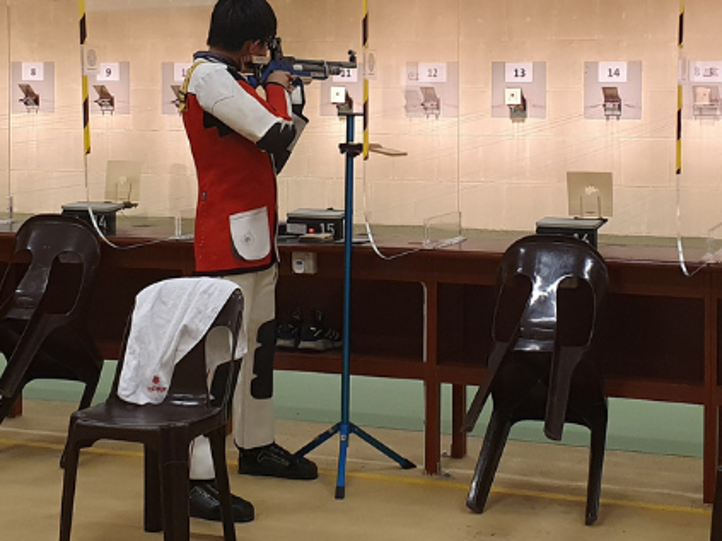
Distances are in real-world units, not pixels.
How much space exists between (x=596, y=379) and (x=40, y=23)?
11.0 feet

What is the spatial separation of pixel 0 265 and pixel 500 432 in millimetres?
2265

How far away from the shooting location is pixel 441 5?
15.8 feet

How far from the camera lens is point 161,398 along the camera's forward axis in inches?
143

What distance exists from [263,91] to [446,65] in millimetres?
953

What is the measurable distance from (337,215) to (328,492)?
40.1 inches

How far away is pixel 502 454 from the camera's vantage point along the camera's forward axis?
451 centimetres

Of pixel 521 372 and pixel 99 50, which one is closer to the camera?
pixel 521 372

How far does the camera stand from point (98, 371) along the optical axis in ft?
15.8

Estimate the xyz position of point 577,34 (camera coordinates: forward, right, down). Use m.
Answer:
(6.22, 1.02, -1.10)

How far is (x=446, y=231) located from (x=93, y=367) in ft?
4.47

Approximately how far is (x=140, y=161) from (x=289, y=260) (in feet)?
2.66

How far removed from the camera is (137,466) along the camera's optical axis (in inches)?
182

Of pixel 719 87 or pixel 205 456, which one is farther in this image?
pixel 719 87

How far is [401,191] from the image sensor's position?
492cm

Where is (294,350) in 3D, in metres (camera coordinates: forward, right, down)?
(4.75, -0.24, 0.28)

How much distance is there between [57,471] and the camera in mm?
4530

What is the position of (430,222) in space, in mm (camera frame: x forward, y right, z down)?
(4828, 254, -174)

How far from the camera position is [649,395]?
4.32 metres

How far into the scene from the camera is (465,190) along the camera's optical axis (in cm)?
570
